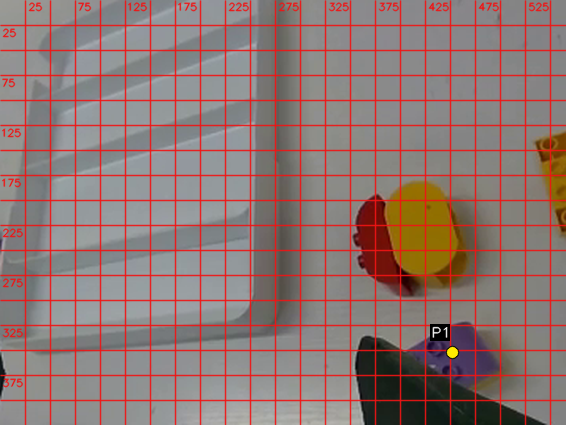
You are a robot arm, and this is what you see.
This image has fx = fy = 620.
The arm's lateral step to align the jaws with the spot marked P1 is 0.14 meters right.
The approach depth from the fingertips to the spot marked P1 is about 0.11 meters.
